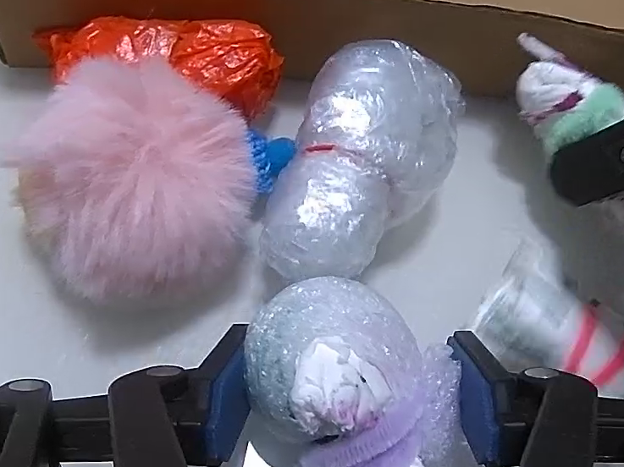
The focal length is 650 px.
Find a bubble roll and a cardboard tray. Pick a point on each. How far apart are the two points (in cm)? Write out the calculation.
Bubble roll: at (359, 168), depth: about 16.2 cm
Cardboard tray: at (324, 19), depth: about 18.6 cm
Difference across the image: about 4.7 cm
Depth difference = 18.6 - 16.2 = 2.4 cm
Straight-line distance = sqrt(difference across the image^2 + depth difference^2) = sqrt(4.7^2 + 2.4^2) = 5.3 cm
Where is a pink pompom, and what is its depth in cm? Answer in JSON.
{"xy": [129, 184], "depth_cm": 13.7}
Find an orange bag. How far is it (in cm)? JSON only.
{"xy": [182, 58], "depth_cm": 16.9}
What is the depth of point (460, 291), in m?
0.19
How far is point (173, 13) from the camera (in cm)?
17.9
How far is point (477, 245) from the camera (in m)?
0.20
